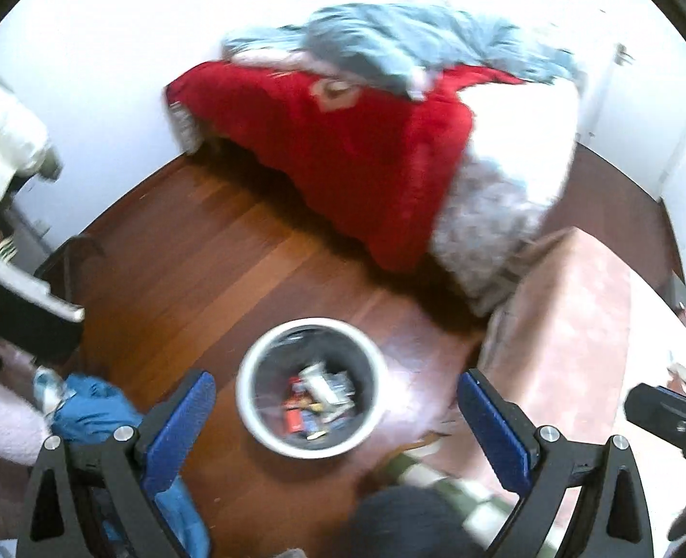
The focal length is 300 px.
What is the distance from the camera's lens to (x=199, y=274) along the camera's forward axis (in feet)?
3.042

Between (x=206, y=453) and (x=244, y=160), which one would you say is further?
(x=244, y=160)

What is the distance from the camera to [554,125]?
658mm

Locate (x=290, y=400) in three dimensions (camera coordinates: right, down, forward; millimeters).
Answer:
(-116, 269, 611)

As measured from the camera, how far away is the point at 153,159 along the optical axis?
118.9cm

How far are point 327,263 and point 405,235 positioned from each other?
1.021ft

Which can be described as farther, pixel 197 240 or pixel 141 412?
pixel 197 240

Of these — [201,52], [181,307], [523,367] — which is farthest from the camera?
[201,52]

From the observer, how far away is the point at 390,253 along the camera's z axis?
788 millimetres

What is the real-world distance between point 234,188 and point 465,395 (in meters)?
1.281

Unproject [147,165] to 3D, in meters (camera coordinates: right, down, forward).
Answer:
(-0.986, -0.584, 1.179)

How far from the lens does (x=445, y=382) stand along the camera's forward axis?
72.0 centimetres

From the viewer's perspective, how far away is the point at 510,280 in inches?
24.95

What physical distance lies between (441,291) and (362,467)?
21.92 inches

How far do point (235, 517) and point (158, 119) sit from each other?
1.607 m

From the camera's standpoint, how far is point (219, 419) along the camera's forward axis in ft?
2.169

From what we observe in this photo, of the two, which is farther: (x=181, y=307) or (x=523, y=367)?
(x=181, y=307)

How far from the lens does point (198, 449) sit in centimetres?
60.8

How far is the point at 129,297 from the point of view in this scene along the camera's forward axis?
0.876 meters

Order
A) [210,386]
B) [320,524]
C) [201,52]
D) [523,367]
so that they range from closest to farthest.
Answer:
[210,386] < [523,367] < [320,524] < [201,52]

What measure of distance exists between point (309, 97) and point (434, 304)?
2.269ft

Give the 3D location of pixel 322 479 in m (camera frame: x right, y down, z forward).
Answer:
(-0.046, 0.475, 0.585)

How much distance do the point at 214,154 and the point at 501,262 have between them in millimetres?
1440
